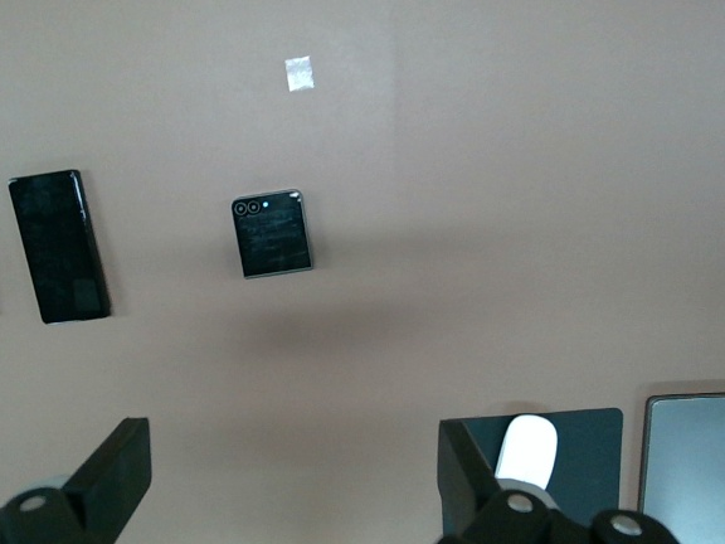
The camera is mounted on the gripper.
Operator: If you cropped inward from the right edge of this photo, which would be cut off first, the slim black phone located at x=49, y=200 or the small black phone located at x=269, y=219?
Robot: the small black phone
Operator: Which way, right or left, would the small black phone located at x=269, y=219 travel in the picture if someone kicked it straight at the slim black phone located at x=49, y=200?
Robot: left
